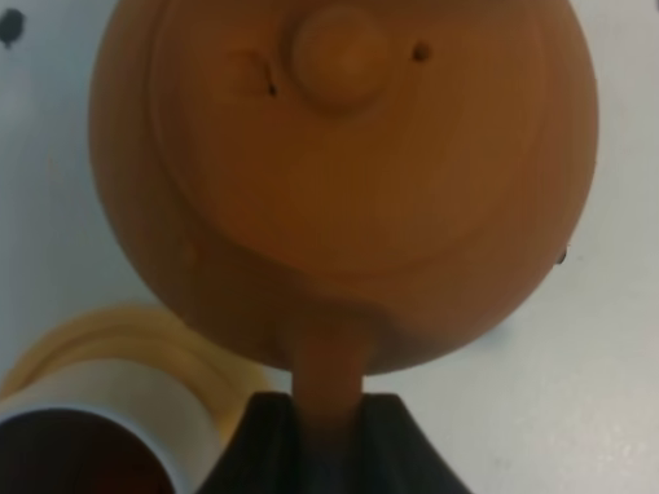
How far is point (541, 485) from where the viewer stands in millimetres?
189

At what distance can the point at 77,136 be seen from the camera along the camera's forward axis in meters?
0.191

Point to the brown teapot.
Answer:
(345, 133)

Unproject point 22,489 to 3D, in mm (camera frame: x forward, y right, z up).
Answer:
(177, -68, -54)

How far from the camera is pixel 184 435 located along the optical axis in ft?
0.539

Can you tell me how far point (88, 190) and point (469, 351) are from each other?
0.100m

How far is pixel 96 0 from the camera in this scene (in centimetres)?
19.0

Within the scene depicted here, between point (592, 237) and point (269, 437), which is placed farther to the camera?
point (592, 237)

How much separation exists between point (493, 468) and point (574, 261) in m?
0.052

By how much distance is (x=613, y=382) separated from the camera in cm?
18.7

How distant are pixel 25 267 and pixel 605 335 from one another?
14.0cm

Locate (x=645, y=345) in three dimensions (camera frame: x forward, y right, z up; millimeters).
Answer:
(187, 73, -23)

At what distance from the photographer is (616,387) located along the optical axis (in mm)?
187

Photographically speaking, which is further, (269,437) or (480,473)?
(480,473)

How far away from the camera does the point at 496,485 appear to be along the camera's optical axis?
0.190m

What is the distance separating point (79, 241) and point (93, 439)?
4.7cm

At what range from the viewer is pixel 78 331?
190mm
